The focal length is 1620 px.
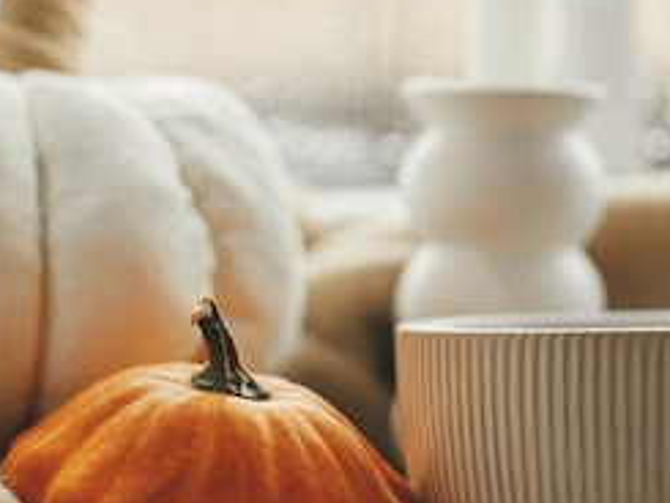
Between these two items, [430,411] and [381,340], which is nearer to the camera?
[430,411]

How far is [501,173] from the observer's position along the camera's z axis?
0.78 meters

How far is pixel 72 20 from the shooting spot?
77cm

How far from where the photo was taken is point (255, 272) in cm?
70

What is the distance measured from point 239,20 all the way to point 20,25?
0.56m

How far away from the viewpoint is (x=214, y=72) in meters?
1.32

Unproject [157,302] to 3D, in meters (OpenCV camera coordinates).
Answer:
(-0.07, 0.02, 0.64)

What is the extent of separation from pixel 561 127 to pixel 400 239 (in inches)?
7.1

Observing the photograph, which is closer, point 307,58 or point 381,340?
point 381,340

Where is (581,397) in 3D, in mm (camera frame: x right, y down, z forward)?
(76, 45, 500)

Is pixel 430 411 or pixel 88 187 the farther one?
pixel 88 187

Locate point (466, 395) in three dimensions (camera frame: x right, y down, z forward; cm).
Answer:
(4, 5, 52)

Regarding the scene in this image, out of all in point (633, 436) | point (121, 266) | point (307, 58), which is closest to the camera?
point (633, 436)

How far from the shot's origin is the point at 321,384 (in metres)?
0.84

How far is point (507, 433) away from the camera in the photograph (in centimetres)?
51

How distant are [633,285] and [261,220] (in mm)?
332

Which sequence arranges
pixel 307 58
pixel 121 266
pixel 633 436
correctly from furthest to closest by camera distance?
pixel 307 58 → pixel 121 266 → pixel 633 436

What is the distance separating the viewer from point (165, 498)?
19.6 inches

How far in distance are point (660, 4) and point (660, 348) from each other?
835 mm

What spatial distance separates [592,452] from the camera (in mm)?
499

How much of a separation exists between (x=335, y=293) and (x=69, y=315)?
10.7 inches

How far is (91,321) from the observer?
0.64 m

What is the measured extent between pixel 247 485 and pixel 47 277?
6.9 inches
